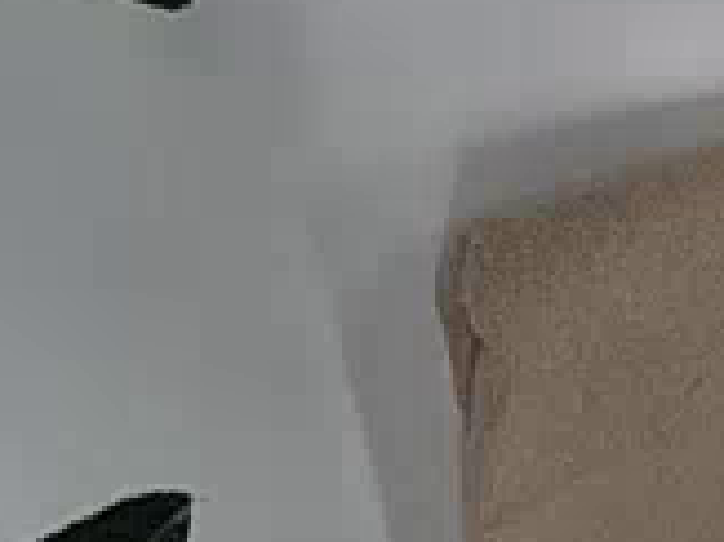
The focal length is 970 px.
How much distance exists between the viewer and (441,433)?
33.2cm

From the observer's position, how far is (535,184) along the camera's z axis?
304mm

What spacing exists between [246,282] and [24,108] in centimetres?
7.2

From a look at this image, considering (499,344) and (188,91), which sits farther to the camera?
(499,344)

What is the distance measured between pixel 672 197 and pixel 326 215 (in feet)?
0.360

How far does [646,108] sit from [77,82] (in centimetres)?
17.1

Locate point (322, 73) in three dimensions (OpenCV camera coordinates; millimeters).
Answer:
(-10, -53, 266)

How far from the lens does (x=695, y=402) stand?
33.7cm

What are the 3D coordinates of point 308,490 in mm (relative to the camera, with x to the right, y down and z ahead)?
(-15, 70, 321)

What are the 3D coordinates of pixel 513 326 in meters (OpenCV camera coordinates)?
(0.046, 0.017, 0.291)

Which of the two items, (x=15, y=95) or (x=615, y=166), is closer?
(x=15, y=95)

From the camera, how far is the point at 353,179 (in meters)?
0.282

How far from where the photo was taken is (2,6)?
23.6 cm

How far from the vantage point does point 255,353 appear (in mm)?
294

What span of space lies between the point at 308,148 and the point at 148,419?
0.293ft

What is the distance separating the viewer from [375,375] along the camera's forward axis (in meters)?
0.312

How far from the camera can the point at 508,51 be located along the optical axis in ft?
0.926

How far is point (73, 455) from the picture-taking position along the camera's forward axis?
28.7cm

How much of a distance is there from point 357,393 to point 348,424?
0.036 ft

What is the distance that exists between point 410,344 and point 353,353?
0.019 meters
